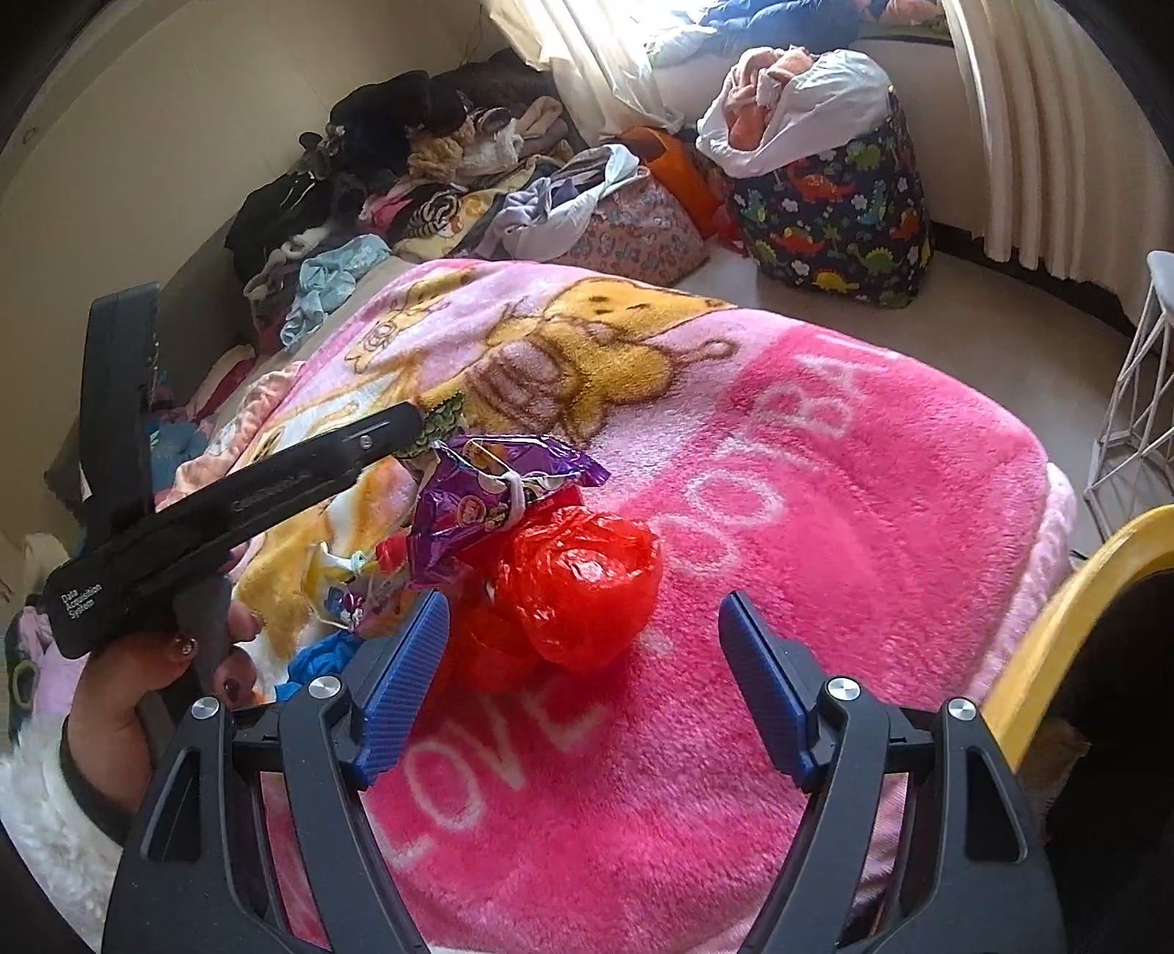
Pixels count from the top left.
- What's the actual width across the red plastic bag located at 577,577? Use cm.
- 5.4 centimetres
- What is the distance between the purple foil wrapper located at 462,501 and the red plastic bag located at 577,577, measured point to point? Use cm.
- 5.3 centimetres
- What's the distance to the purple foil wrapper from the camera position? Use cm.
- 16.0 centimetres
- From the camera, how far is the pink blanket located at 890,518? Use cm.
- 14.8 centimetres
